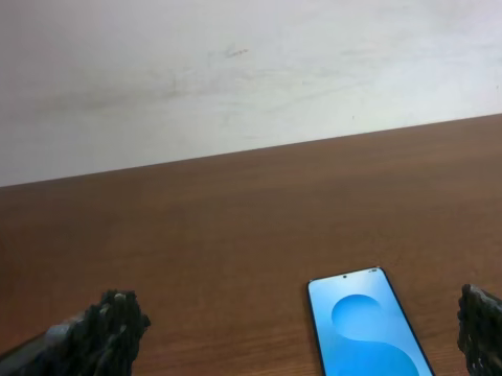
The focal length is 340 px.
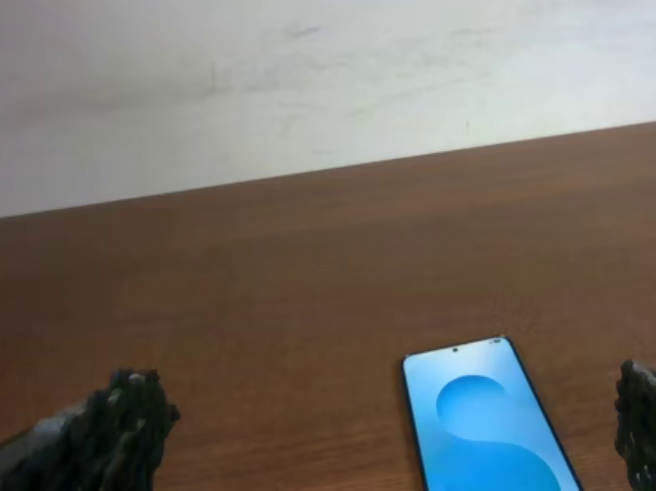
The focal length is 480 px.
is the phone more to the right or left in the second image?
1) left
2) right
2
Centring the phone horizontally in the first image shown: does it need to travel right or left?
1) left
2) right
1
